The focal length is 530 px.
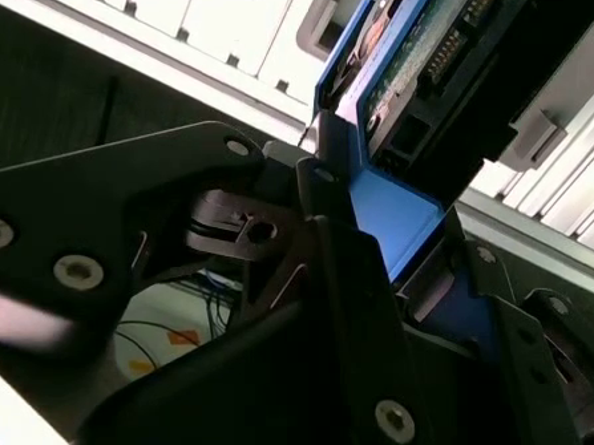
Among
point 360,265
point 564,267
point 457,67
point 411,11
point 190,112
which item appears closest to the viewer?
point 360,265

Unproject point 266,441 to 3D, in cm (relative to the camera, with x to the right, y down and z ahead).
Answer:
(-0.4, 2.6, 6.4)

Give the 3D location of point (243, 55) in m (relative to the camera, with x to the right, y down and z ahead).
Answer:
(-0.038, -0.122, 0.384)

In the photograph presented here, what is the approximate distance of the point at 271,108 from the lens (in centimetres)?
40.7

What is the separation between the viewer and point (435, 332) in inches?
4.46

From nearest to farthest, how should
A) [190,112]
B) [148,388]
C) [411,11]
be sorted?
[148,388] < [411,11] < [190,112]

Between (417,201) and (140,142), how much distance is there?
0.210 ft

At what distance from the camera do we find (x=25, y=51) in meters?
1.260

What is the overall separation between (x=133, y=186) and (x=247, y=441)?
0.152 ft

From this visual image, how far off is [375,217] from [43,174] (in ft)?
0.243

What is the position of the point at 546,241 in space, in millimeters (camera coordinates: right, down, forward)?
(216, 16, 442)

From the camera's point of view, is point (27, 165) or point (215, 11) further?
point (215, 11)

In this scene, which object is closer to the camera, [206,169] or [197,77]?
[206,169]

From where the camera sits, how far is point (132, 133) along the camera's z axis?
134.3 cm

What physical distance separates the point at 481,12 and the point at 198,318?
144.1cm

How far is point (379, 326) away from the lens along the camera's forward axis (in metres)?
0.079

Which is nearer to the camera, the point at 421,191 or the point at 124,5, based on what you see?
the point at 421,191

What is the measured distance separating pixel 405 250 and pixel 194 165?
0.194 ft

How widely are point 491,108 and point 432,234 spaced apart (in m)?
0.035

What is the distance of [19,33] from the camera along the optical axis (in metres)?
1.238

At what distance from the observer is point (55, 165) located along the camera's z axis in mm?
85

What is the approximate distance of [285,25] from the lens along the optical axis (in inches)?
14.52

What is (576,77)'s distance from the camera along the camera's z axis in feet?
1.175
